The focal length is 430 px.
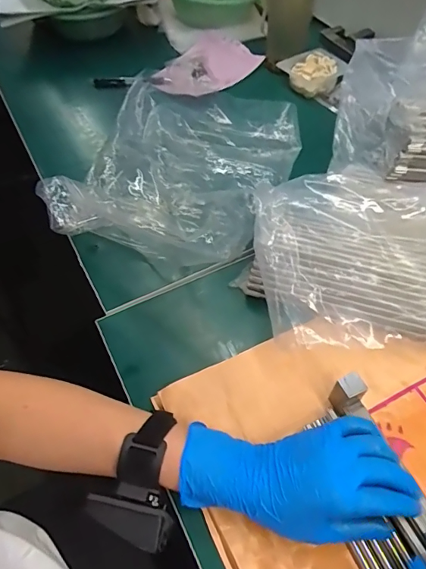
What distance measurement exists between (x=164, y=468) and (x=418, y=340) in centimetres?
27.5

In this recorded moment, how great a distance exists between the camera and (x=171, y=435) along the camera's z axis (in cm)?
35.8

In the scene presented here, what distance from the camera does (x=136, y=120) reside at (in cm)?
65.8

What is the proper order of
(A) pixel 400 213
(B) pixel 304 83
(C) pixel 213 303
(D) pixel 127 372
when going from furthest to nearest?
(B) pixel 304 83
(C) pixel 213 303
(D) pixel 127 372
(A) pixel 400 213

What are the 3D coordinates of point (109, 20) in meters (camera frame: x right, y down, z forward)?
(-0.192, -0.490, 0.805)

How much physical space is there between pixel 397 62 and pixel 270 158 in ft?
0.643

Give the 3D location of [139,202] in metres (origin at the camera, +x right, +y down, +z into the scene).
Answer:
(-0.096, -0.106, 0.568)

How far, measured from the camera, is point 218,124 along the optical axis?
0.676 meters

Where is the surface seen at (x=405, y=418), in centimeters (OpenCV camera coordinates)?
(17.9, 12.5, 40.5)

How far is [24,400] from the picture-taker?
1.136 feet

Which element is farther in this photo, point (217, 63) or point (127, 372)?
point (217, 63)

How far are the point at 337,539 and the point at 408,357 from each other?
188 mm

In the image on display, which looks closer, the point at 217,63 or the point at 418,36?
the point at 418,36

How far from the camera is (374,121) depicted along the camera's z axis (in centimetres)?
53.3

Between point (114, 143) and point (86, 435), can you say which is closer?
point (86, 435)

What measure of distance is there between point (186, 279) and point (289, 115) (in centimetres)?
29.7

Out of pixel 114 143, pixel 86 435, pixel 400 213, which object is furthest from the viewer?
pixel 114 143

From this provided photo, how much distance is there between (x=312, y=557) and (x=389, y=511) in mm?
77

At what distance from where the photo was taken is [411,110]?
0.460m

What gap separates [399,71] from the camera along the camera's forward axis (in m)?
0.558

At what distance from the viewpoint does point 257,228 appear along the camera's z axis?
43.5 centimetres

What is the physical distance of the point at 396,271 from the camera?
42.4 centimetres

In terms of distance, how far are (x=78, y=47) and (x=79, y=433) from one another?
0.782 m
